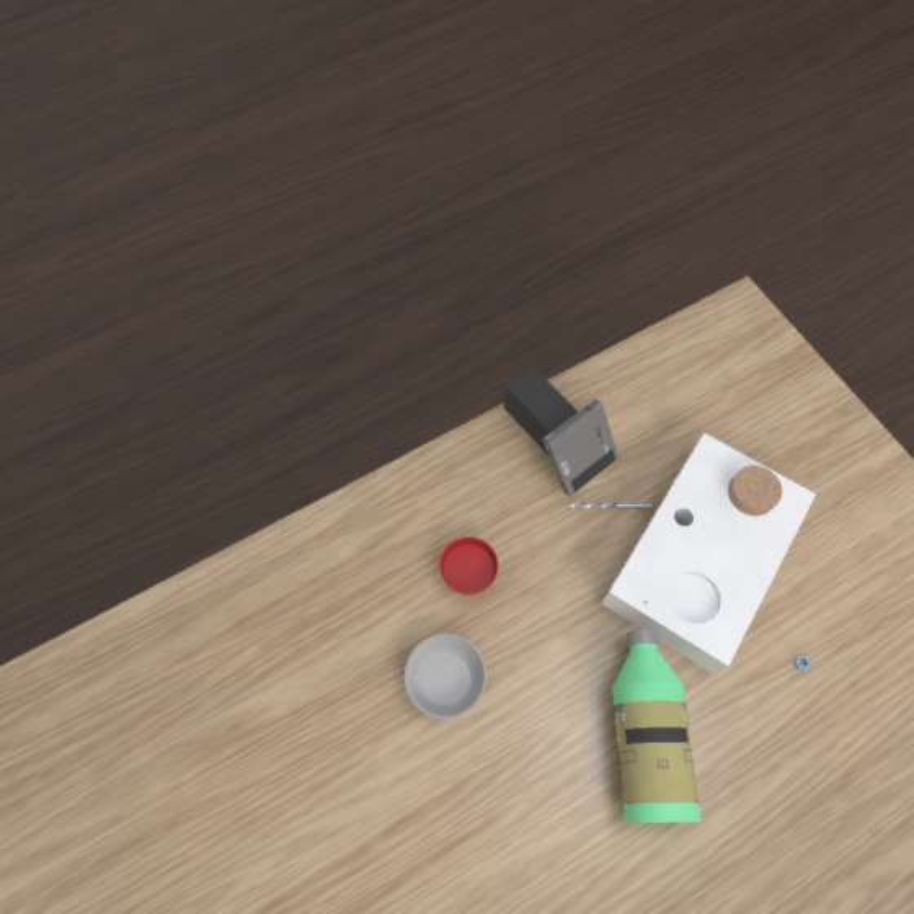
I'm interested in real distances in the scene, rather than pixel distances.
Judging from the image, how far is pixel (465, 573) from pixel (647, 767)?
258 mm
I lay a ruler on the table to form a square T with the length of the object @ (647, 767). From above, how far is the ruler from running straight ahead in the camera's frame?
89 degrees
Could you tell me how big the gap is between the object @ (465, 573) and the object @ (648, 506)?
104 mm
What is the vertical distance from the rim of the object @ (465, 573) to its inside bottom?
16 mm
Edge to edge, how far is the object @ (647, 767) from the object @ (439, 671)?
123 mm
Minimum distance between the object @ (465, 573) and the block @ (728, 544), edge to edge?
113 mm
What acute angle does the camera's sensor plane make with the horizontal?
24 degrees
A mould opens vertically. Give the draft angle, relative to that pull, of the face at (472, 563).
90 degrees
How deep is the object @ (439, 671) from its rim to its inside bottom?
20 mm
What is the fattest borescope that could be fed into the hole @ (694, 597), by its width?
53 mm
